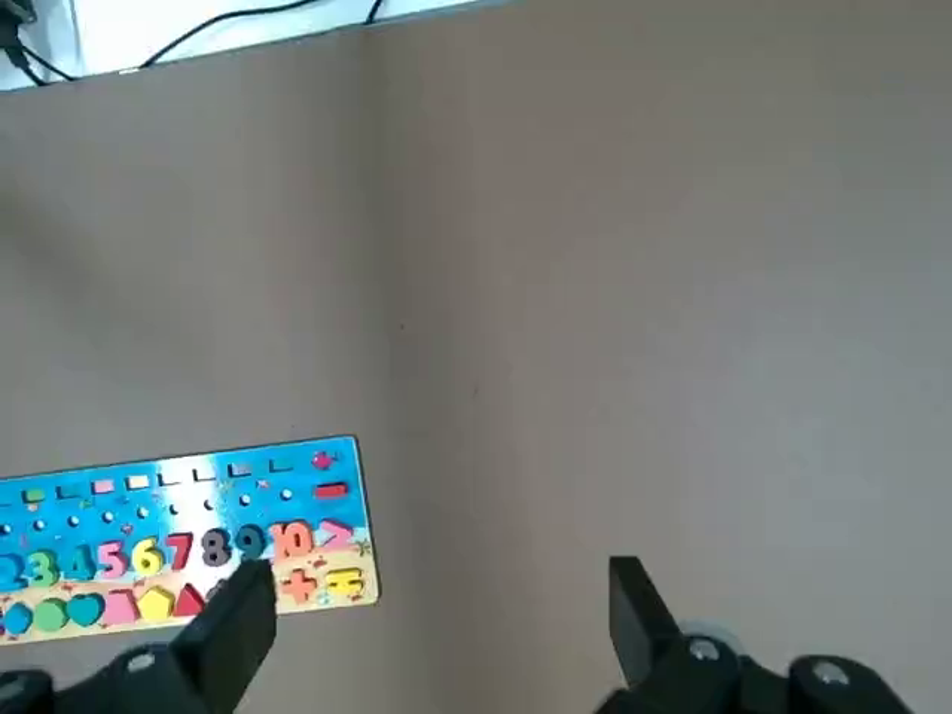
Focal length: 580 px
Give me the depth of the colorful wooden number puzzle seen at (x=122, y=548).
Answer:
It's about 61.2 cm away.
